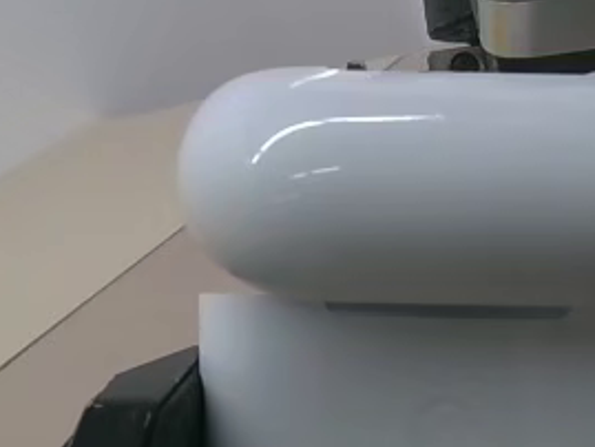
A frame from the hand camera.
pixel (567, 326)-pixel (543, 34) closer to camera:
Pixel (567, 326)
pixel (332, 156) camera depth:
7.4 cm
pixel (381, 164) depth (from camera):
7.4 cm
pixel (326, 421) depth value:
8.5 cm
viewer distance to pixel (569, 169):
7.2 cm
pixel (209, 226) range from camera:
7.8 cm
